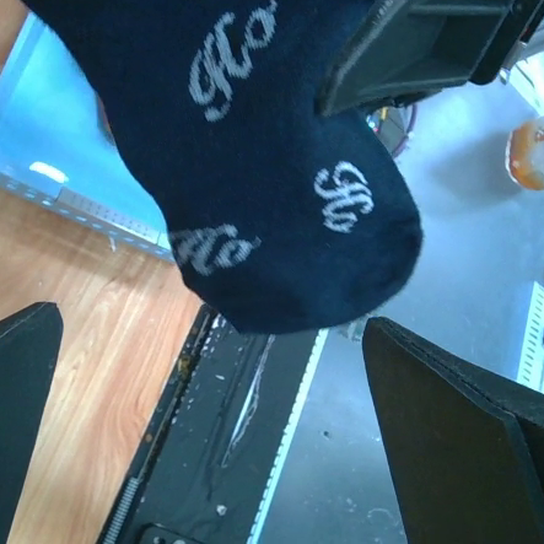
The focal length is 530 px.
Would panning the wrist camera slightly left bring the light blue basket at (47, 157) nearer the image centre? yes
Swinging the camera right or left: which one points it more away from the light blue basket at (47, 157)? right
